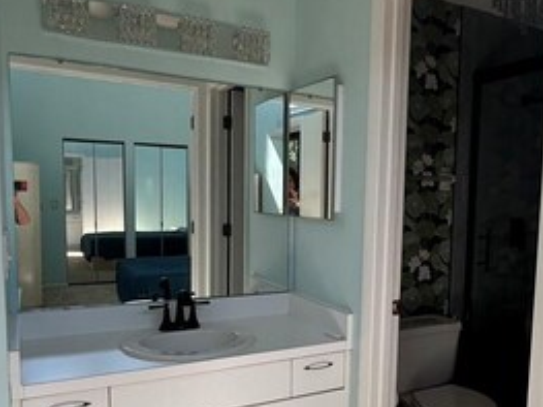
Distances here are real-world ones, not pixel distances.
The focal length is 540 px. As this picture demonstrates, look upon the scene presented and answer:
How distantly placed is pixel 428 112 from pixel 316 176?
1.03m

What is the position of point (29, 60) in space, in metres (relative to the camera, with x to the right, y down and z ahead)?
(-0.82, -0.49, 2.18)

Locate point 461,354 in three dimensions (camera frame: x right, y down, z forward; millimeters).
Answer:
(1143, 900, 2993)

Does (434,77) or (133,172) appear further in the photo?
(434,77)

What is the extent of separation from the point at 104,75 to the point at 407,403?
6.40 ft

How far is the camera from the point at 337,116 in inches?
86.0

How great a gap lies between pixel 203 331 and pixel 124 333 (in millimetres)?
302

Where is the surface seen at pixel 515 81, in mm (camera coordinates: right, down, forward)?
(1448, -711, 3027)

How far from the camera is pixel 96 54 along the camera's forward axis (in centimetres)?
225

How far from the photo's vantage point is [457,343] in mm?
2772

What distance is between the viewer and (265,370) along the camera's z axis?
6.31 ft

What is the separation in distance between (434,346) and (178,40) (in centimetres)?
189

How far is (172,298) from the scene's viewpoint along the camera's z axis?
2362 millimetres

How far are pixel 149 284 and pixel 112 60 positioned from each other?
0.89 metres

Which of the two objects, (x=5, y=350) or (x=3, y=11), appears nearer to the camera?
(x=5, y=350)

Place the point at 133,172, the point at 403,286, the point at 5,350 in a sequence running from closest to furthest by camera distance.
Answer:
the point at 5,350
the point at 133,172
the point at 403,286

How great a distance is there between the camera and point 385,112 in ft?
6.25

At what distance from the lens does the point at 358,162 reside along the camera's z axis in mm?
2057

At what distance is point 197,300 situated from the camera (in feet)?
7.89

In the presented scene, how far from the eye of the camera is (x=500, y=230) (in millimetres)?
3138

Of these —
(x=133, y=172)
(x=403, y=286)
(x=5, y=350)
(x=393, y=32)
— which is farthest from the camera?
(x=403, y=286)

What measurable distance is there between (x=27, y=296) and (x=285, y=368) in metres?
0.99
